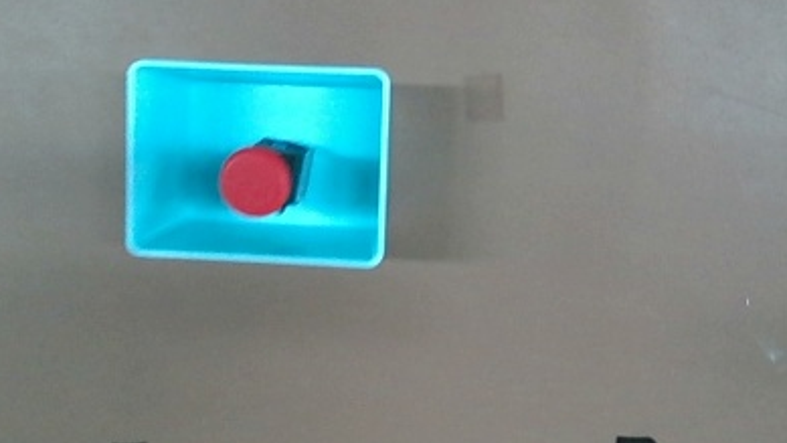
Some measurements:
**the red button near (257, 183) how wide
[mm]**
Approx. 40 millimetres

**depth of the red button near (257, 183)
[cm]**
Approx. 42.5 centimetres

